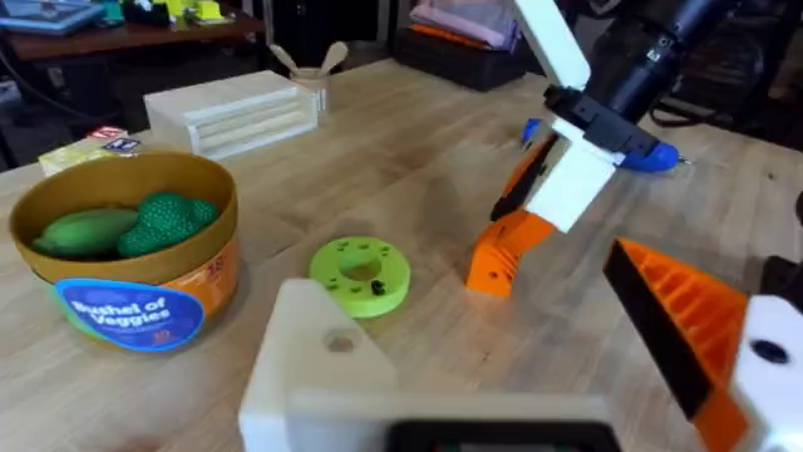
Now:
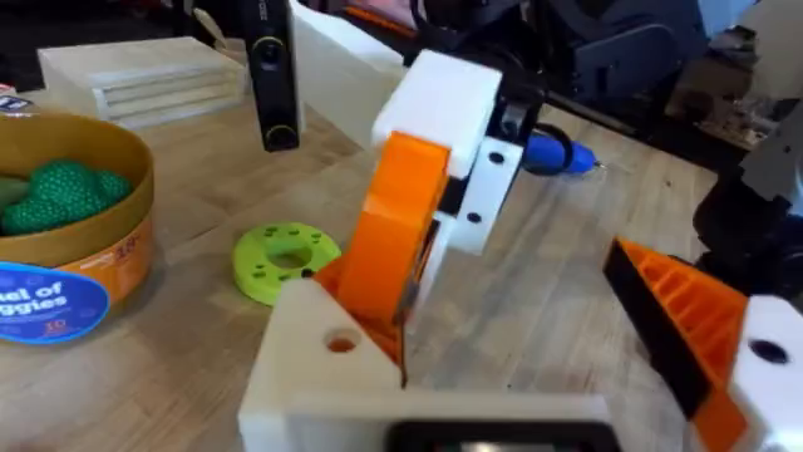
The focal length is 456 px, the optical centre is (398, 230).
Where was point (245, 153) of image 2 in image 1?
[319, 174]
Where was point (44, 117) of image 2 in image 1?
[149, 155]
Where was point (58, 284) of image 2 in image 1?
[162, 299]
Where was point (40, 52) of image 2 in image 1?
[145, 97]
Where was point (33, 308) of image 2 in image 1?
[143, 320]
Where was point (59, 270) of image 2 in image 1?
[162, 287]
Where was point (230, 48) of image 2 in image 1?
[303, 77]
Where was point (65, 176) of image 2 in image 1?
[165, 206]
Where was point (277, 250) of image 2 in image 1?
[349, 264]
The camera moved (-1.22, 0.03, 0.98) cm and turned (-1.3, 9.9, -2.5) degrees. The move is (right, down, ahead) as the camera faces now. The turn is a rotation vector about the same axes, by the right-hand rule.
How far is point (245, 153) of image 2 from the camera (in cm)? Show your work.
Match in image 1: (319, 174)
Lens distortion: small
With the camera's turn undone = (319, 174) rotated by (1.3, -9.9, 2.5) degrees = (237, 155)
Shift in x = 237 - 245 = -8 px, too small to triangulate
Depth by eye: about 52.1 cm
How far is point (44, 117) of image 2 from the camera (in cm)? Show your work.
Match in image 1: (149, 155)
Lens distortion: small
With the camera's turn undone = (149, 155) rotated by (1.3, -9.9, 2.5) degrees = (38, 120)
Shift in x = 38 - 44 = -6 px, too small to triangulate
Depth by eye: about 31.8 cm
